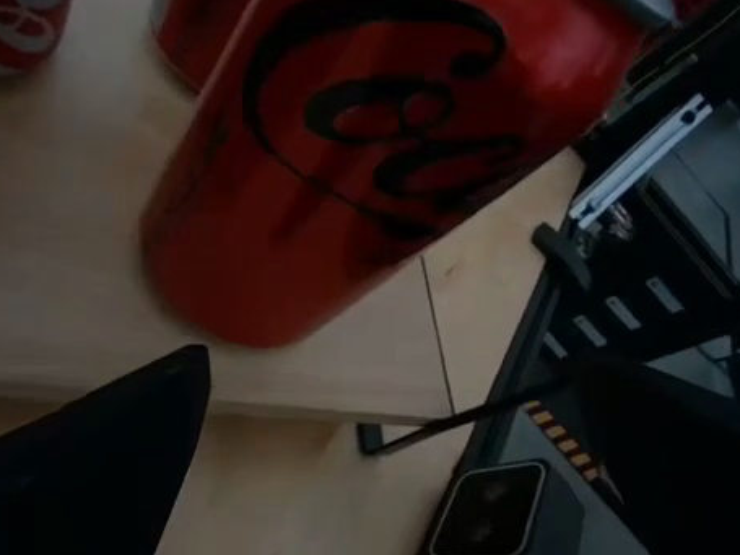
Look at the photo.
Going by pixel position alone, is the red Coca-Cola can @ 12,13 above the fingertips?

yes

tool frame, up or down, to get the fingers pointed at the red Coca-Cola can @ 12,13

up

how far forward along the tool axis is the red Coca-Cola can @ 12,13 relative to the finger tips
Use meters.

0.052 m

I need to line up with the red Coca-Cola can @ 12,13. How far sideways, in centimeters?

left 9.7 cm

